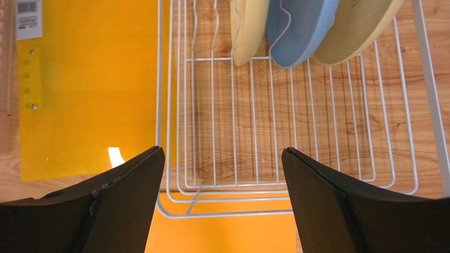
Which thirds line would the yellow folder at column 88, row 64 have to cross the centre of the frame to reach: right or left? right
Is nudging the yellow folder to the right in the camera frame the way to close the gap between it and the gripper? yes
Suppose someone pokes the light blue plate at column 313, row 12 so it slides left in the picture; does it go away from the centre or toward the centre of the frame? toward the centre
